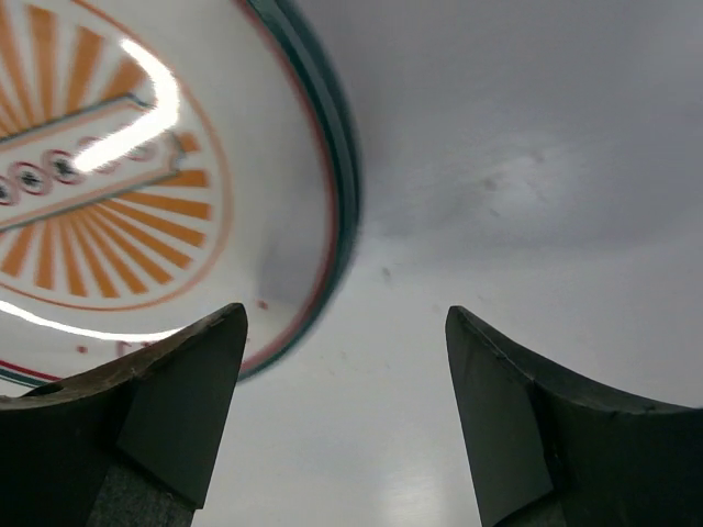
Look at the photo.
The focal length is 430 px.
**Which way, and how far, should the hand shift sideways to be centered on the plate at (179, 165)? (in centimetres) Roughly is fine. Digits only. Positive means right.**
-5

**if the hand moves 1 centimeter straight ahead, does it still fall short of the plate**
Yes.

